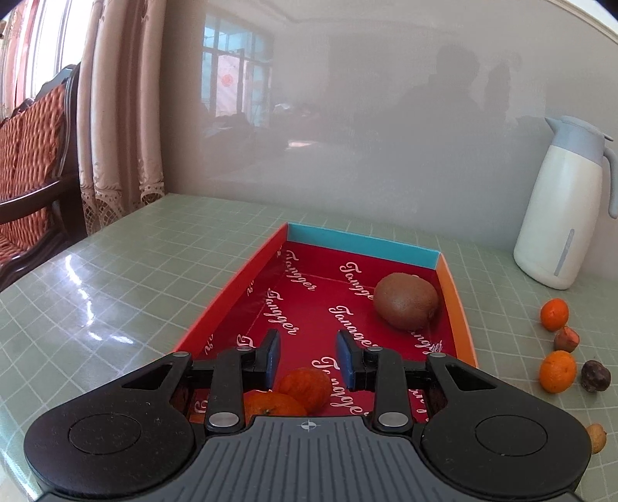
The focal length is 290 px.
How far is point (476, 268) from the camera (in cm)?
36.6
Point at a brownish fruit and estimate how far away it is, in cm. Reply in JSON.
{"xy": [406, 300], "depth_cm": 22.9}
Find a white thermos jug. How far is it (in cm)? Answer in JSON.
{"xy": [552, 199], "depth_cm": 29.6}
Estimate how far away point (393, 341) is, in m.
0.23
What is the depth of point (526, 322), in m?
0.26
